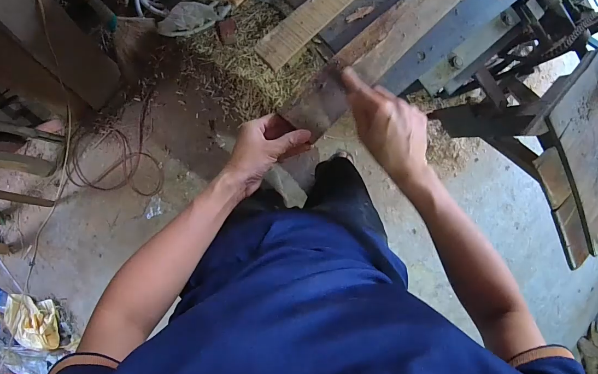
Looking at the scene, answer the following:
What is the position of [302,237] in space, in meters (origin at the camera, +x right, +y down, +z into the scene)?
(0.003, 0.057, 0.379)

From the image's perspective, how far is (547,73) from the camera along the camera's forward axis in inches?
51.76

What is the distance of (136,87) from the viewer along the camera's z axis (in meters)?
1.16

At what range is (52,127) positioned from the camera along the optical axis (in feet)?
3.67

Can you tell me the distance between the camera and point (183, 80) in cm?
118.2

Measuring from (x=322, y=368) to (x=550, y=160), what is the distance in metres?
0.56

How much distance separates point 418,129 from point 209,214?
271mm

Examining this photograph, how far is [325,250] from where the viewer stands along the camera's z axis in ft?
1.21

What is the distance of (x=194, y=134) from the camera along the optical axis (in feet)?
4.01

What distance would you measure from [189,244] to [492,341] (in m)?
0.36

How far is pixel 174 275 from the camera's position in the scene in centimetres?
33.4

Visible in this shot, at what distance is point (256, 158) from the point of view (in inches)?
16.06

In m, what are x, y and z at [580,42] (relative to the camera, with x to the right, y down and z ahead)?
(0.649, -0.356, 0.524)

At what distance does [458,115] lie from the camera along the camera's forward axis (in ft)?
2.53

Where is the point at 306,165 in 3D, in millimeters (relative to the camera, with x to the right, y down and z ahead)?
(29, -81, 1246)

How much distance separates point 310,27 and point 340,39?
0.167ft

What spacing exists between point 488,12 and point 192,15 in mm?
1007

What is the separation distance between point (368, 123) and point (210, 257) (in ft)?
0.81
